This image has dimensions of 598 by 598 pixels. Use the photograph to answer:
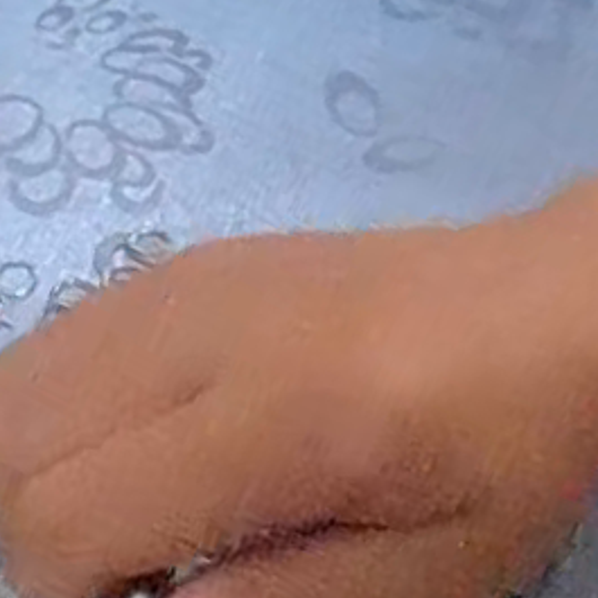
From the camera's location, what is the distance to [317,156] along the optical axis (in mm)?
341

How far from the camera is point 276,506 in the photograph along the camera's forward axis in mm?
174

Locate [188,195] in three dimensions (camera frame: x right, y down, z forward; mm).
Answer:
(-29, -27, 328)

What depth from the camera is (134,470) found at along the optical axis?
0.172m

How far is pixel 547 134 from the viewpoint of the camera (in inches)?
13.75

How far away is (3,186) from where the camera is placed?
32.6cm

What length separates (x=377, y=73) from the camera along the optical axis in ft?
1.180

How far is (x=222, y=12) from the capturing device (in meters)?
0.373

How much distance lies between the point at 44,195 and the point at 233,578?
174 millimetres

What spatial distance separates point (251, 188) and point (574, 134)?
0.088m

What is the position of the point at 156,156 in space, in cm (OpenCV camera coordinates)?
(-3.8, -3.8, 33.7)

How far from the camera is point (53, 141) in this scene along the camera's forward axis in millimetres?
338

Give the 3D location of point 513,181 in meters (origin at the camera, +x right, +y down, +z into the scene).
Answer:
(0.055, -0.030, 0.339)

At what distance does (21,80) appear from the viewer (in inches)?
13.84
